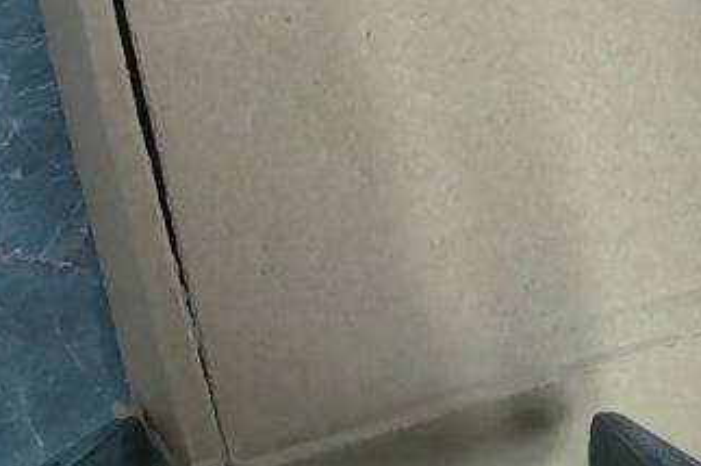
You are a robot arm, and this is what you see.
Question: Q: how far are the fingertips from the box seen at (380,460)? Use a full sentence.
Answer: From the fingertips, the distance to the box seen at (380,460) comes to 12 mm.

